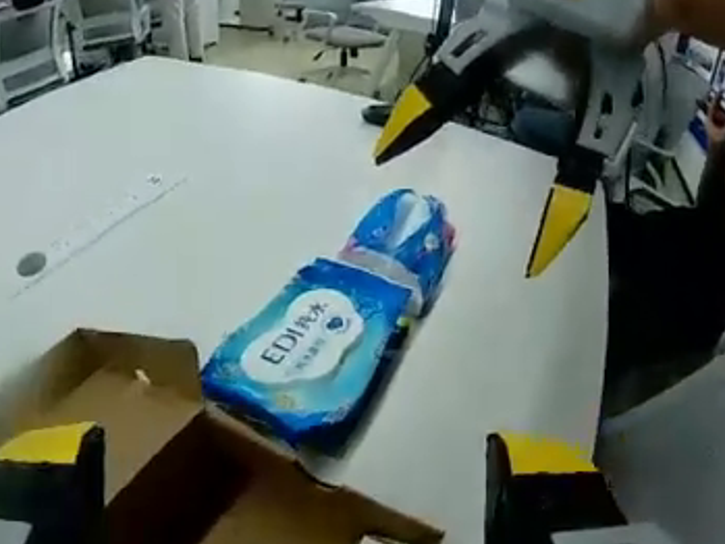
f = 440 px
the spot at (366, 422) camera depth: 33.4 centimeters
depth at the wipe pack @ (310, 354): 32.4 centimeters
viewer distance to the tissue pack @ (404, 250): 42.0 centimeters
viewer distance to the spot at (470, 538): 26.9 centimeters
